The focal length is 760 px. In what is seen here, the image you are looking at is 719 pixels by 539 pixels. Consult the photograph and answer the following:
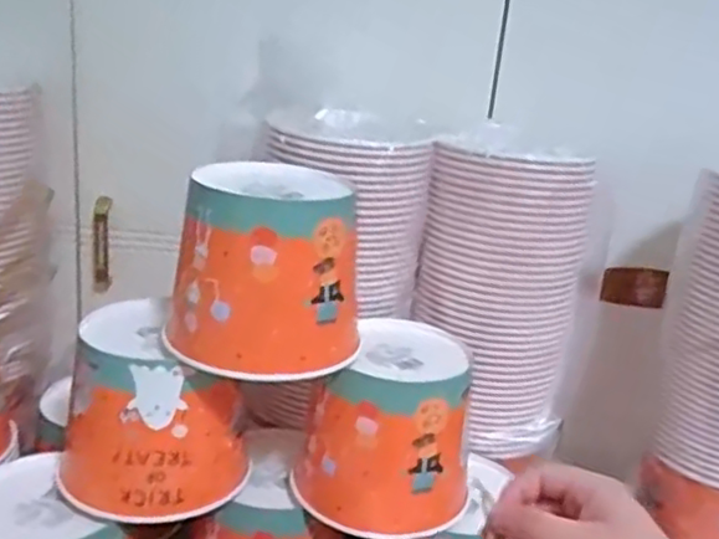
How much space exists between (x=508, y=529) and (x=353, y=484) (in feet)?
0.814

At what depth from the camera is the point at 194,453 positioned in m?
0.612

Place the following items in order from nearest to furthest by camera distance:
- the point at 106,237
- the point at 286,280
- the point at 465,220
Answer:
1. the point at 286,280
2. the point at 465,220
3. the point at 106,237

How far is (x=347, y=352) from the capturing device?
61.7cm

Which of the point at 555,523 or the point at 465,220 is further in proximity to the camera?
the point at 465,220

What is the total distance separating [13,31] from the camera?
4.295 ft

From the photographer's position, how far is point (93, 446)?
2.012 feet

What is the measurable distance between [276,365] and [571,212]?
1.096ft

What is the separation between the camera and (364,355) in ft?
2.133

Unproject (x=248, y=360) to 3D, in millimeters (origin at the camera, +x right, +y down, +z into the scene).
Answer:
(-82, 68, 565)

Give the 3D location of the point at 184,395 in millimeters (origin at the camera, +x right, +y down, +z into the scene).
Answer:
(-137, 99, 602)

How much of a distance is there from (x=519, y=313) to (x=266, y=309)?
0.302 meters

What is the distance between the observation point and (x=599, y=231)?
0.747 metres

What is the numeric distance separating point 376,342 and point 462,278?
11.5 cm

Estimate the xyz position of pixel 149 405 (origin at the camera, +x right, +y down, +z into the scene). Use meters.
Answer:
(-0.161, 0.104, 0.590)

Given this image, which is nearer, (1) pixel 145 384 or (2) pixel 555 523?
(2) pixel 555 523

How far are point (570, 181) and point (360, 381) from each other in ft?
0.932

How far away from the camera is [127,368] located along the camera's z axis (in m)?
0.585

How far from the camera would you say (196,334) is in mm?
575

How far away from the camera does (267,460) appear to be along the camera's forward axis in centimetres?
73.5

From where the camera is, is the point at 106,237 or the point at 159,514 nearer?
the point at 159,514

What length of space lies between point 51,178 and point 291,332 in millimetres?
456

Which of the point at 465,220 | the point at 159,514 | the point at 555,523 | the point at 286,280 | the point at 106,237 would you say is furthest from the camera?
the point at 106,237
